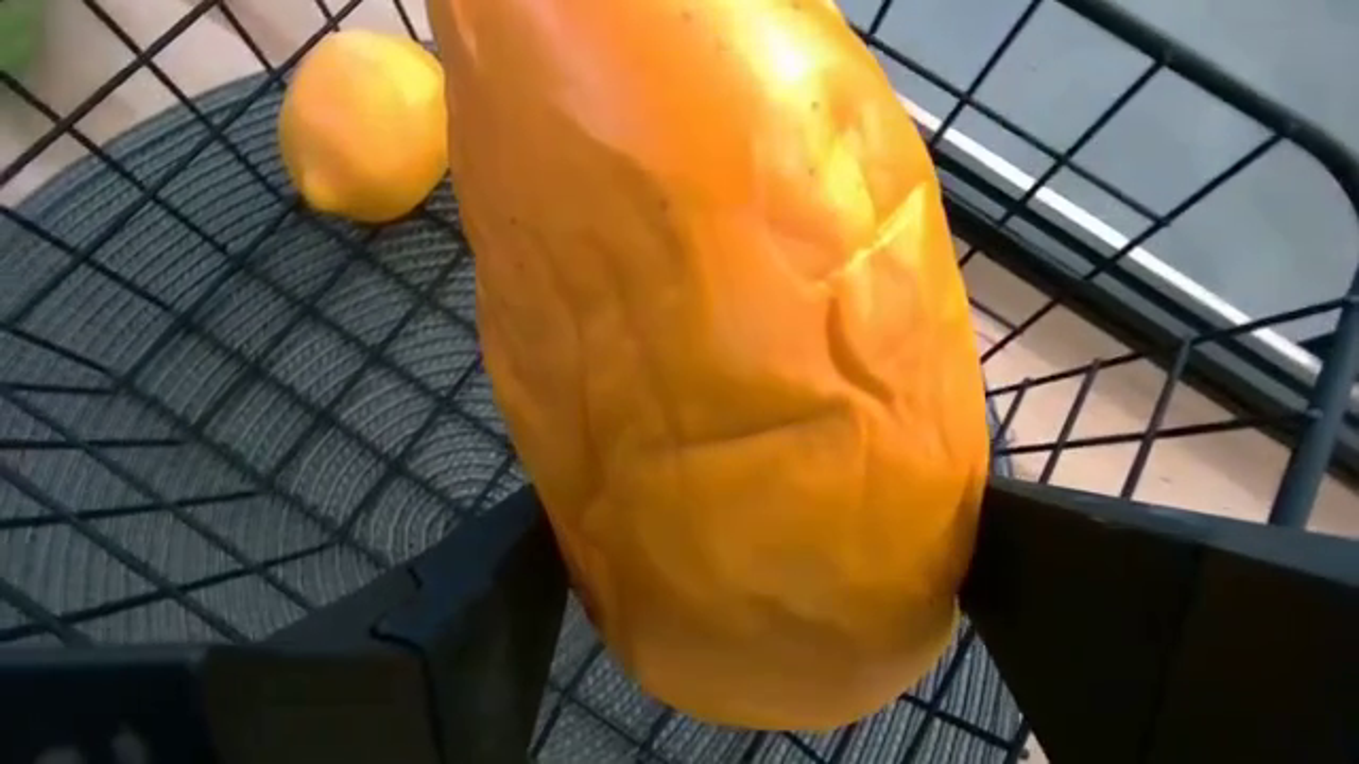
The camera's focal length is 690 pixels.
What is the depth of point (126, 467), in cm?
21.5
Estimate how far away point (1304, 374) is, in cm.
25.7
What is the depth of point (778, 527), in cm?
7.3
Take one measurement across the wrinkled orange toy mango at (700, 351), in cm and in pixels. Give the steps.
Physical size ≈ 5.6 cm
Edges: (494, 388), (966, 305)
Size in pixels = √((966 - 494)² + (388 - 305)²) = 479 px
